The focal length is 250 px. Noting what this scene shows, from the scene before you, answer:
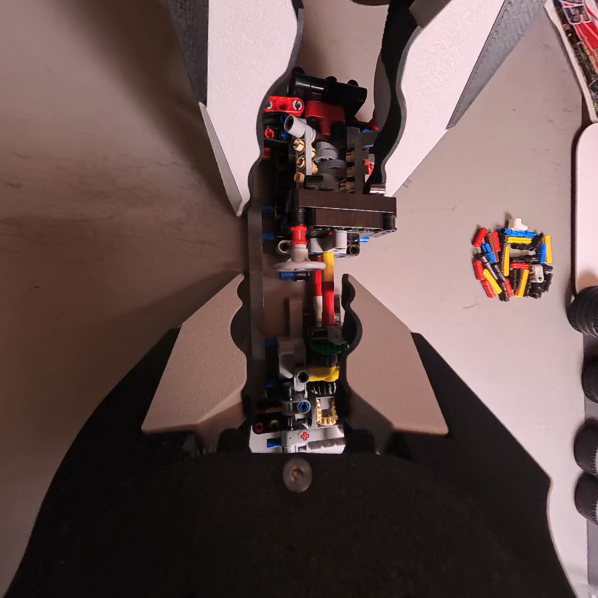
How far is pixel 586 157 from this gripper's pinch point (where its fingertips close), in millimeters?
281

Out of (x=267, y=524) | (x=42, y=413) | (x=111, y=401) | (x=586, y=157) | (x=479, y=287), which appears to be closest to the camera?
(x=267, y=524)

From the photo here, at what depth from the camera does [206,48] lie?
0.08 metres

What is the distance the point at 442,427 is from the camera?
6.2cm

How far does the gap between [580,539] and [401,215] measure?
33.8 cm

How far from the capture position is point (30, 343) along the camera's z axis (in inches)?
5.10

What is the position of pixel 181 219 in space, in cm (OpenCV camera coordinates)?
(-6.9, -4.6, 14.6)

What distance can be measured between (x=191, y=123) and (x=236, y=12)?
92 millimetres

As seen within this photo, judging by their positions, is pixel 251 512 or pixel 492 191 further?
pixel 492 191

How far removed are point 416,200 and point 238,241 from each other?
131mm

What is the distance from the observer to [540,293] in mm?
206

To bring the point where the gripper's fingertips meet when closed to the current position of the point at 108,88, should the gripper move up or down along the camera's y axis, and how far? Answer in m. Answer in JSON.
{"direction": "up", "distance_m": 0.100}

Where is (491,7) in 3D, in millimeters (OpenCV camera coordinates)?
(56, -85, 73)

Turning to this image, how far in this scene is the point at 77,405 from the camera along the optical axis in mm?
135

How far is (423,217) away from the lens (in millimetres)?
185

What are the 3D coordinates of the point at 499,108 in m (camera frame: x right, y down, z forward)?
(0.159, -0.151, 0.199)

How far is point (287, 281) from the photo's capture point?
16.2 cm

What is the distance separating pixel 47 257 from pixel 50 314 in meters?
0.03

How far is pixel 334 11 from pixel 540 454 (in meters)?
0.38

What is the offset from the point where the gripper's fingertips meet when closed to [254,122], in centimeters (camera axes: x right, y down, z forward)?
(-1.7, -5.3, -5.8)

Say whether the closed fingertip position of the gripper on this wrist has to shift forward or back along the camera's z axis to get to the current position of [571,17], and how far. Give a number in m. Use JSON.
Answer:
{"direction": "forward", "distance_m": 0.062}

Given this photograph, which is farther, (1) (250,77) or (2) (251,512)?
(1) (250,77)

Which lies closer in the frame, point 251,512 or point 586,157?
point 251,512

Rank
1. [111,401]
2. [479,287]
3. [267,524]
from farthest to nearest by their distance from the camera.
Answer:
1. [479,287]
2. [111,401]
3. [267,524]

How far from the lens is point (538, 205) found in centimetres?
21.1

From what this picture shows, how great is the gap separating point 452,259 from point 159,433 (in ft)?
0.69

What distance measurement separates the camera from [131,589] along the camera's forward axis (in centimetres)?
3.7
